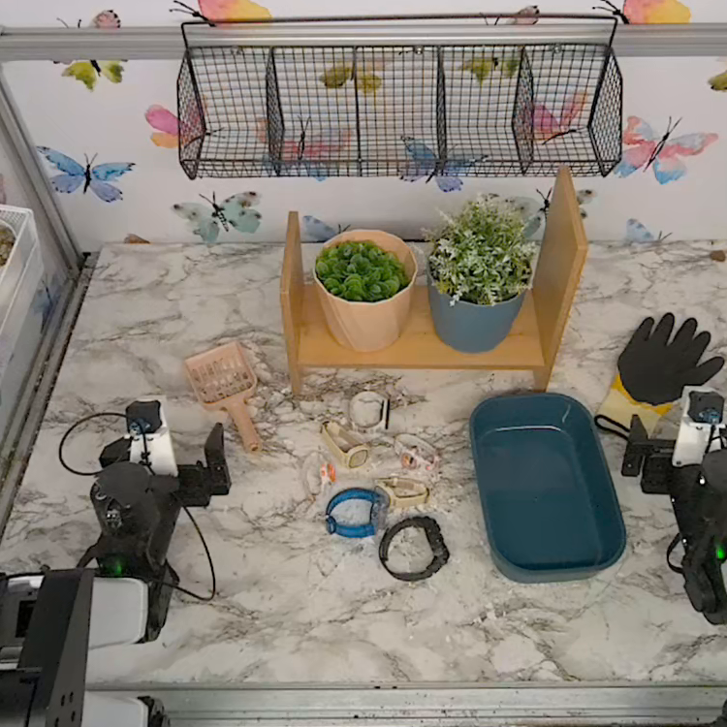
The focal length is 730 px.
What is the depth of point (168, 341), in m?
1.125
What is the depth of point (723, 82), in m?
1.029
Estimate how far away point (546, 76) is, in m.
0.972
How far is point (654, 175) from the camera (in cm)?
115.9
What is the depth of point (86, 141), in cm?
109.0
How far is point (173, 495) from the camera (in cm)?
79.7
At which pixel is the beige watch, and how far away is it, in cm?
(359, 456), 97.4 cm
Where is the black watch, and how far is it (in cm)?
(440, 557), 87.1 cm
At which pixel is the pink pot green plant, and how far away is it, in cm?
(363, 279), 93.2 cm
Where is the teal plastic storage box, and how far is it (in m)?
(551, 502), 0.937 m
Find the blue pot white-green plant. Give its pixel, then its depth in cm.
(482, 252), 90.2 cm
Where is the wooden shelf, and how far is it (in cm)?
(304, 348), 101.2 cm
